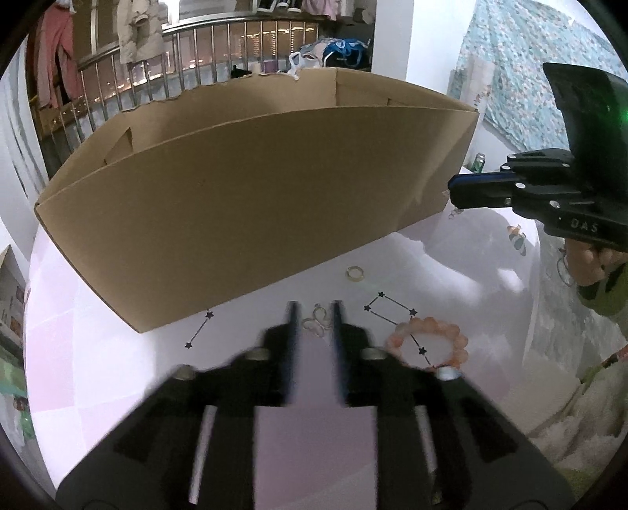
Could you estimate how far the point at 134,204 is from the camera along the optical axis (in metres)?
0.08

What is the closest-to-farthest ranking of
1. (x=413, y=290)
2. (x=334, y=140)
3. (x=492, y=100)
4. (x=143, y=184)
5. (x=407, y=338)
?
(x=143, y=184) < (x=334, y=140) < (x=407, y=338) < (x=413, y=290) < (x=492, y=100)

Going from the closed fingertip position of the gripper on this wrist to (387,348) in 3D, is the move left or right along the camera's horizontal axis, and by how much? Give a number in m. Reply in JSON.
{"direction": "right", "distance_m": 0.045}

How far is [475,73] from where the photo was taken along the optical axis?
34.48 inches

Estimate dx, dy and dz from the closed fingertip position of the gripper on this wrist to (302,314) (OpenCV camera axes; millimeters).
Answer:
(-8, 7, 22)

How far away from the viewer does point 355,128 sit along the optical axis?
107mm

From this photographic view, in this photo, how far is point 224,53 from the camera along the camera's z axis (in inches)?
58.15

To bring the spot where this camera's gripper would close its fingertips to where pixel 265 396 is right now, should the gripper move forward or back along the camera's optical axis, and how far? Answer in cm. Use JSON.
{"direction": "back", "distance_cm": 7.0}

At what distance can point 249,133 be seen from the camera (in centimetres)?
8.5

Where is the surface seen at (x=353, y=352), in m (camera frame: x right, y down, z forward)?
(0.015, 0.038, 0.085)

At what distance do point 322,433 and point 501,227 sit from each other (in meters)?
0.28

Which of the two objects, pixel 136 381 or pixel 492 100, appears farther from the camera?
pixel 492 100

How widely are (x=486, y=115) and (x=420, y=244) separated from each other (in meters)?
1.64

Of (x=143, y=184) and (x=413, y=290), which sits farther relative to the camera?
(x=413, y=290)

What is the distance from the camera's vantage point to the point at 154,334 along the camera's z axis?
133mm

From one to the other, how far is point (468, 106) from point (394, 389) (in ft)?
0.73

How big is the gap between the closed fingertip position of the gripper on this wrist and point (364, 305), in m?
0.04

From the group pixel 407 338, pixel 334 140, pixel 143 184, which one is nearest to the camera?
pixel 143 184

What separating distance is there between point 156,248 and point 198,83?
90.20 inches

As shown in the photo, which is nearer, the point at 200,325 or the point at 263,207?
the point at 263,207

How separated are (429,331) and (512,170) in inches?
5.04

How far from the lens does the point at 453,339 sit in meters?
0.14

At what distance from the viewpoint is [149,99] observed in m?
1.39

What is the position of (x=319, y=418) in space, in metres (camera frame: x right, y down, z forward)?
(0.003, 0.092, 0.109)

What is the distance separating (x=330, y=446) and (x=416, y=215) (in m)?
0.20

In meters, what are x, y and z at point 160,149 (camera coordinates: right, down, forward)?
(-0.057, -0.037, 0.070)

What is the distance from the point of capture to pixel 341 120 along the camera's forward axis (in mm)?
100
